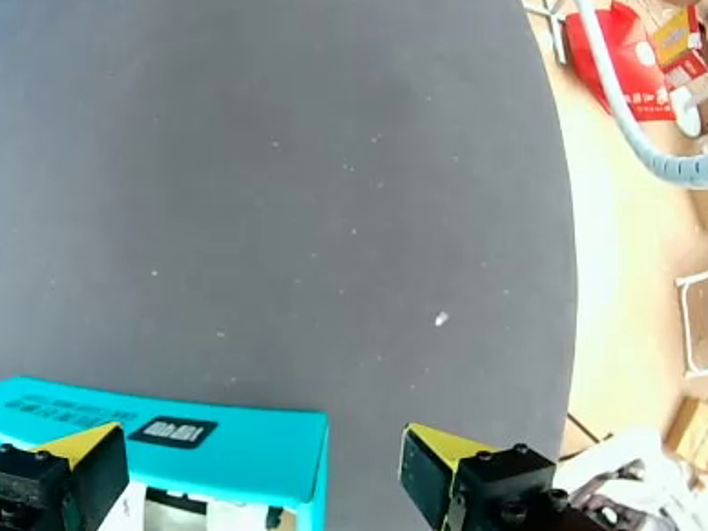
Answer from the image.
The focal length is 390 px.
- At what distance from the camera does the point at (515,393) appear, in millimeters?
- roughly 316 millimeters
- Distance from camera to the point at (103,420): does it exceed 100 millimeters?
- yep
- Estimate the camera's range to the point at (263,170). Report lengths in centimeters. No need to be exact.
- roughly 32 centimeters
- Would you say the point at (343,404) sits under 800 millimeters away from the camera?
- yep
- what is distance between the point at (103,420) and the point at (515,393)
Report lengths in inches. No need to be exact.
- roughly 14 inches
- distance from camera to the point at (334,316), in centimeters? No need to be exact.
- roughly 32 centimeters
